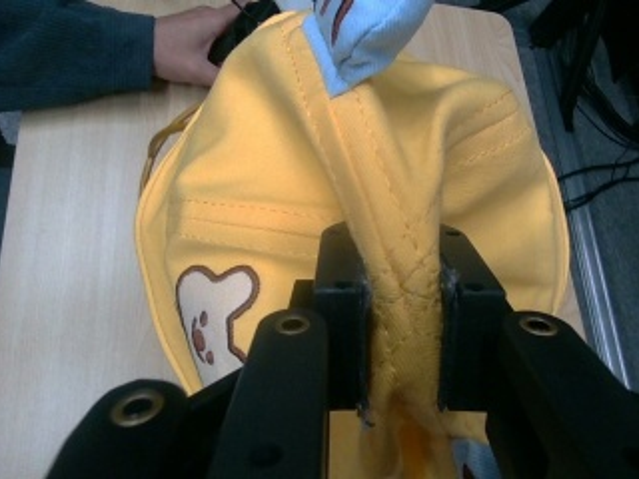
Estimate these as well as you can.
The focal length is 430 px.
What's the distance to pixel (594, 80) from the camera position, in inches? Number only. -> 57.6
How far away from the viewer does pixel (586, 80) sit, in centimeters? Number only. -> 146.0
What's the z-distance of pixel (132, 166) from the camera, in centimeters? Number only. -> 44.1
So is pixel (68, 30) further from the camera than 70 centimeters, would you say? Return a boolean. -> false
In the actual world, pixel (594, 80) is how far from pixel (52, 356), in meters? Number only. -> 1.741
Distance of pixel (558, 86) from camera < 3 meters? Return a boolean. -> true
